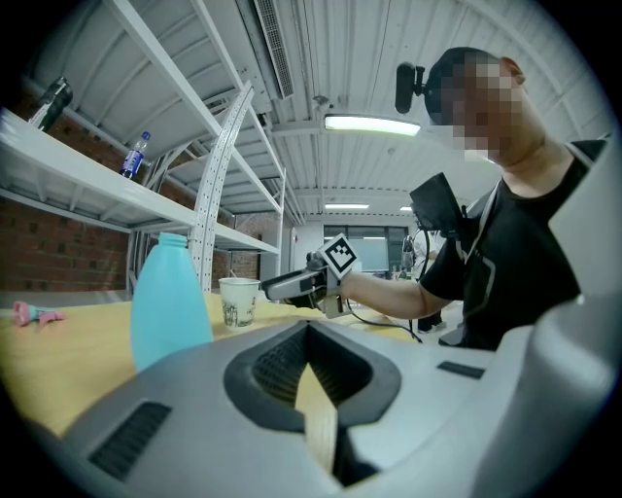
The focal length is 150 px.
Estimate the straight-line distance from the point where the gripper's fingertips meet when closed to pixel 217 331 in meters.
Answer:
0.21

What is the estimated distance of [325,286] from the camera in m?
0.28

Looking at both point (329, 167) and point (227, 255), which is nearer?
point (227, 255)

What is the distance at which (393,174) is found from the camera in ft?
9.22

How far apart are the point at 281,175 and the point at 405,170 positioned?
277.4 centimetres

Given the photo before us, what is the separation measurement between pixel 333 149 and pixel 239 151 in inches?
70.71

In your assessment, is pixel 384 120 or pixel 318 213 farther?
pixel 318 213

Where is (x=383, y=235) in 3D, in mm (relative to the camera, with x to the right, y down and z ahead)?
(2439, -453, 4627)

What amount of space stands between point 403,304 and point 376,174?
3392 millimetres

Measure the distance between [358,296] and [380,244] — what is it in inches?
192.83

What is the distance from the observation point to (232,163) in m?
0.71

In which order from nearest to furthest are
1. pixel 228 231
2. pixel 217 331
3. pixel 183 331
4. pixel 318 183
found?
pixel 183 331
pixel 217 331
pixel 228 231
pixel 318 183

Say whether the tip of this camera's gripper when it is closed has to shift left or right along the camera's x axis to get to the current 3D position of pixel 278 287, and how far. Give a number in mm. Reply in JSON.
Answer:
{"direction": "left", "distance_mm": 61}

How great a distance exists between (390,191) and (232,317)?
428.9 centimetres

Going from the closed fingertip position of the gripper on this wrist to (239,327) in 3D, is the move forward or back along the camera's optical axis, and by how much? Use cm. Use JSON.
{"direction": "forward", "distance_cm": 11.8}

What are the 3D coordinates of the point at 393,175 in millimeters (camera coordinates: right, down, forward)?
(1848, -1660, 2843)

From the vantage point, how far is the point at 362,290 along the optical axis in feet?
0.98

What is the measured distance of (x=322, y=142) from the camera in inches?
83.21

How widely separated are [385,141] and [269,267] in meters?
2.83

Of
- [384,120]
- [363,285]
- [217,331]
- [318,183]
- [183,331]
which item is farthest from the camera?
[318,183]

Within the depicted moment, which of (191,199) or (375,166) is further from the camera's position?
(375,166)

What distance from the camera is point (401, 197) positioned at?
3.45 metres

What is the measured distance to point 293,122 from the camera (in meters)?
1.70

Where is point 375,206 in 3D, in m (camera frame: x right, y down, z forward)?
(2.095, -1.382, 4.421)

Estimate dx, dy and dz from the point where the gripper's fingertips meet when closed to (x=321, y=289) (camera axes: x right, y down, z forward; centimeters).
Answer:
(1.2, 2.5, 16.9)

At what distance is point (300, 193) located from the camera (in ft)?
12.00

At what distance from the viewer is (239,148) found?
3.428ft
